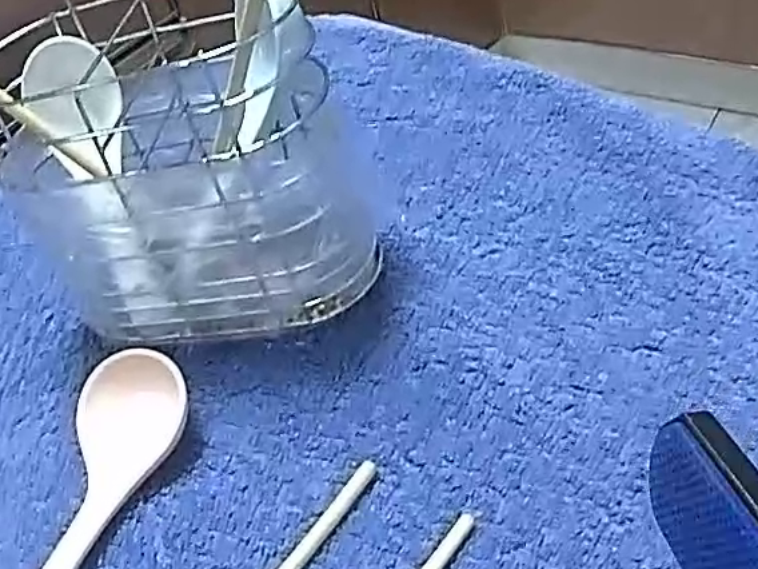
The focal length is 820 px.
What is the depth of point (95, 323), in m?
0.352
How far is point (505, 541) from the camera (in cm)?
23.5
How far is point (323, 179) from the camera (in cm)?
30.7
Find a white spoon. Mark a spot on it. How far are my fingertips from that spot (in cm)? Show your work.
Where the fingertips would meet: pixel (315, 408), depth ≈ 12.9 cm
White spoon: pixel (71, 83), depth ≈ 32.9 cm
Forward = object depth − fingertip depth = 32.9 − 12.9 = 20.0 cm
Right of the fingertips ≈ -10.0 cm
Down from the fingertips ≈ -7.8 cm
Distance = √(forward² + right² + down²) = √(20.0² + (-10.0)² + (-7.8)²) = 23.7 cm
